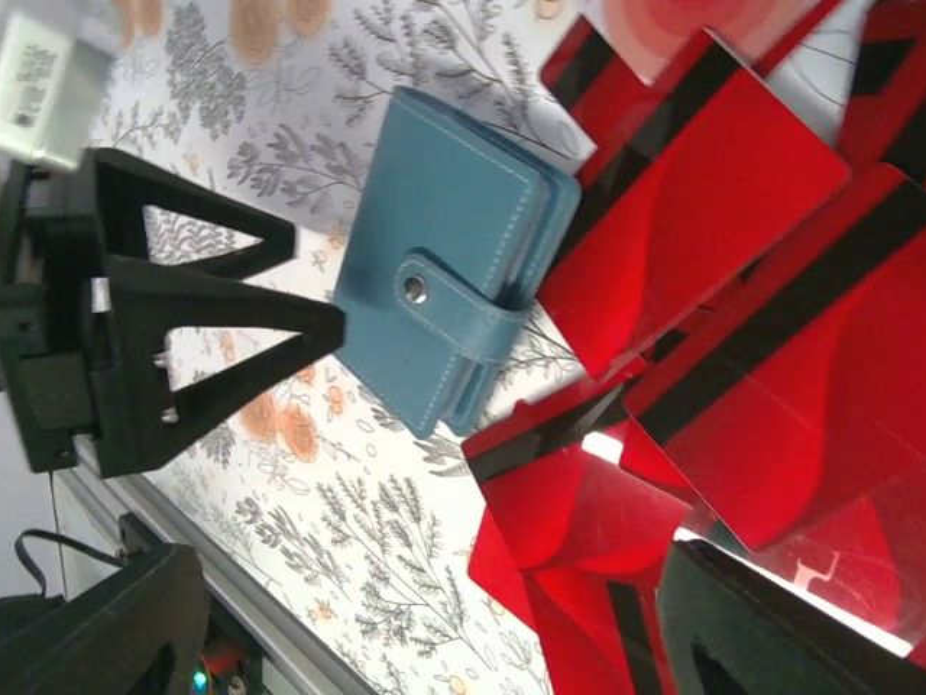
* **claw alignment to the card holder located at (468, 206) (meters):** 0.01 right, then 0.03 up
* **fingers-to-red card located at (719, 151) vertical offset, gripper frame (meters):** 0.05 up
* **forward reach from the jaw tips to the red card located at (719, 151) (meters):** 0.09
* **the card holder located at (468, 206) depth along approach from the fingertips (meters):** 0.12
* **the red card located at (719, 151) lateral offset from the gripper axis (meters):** 0.07 right
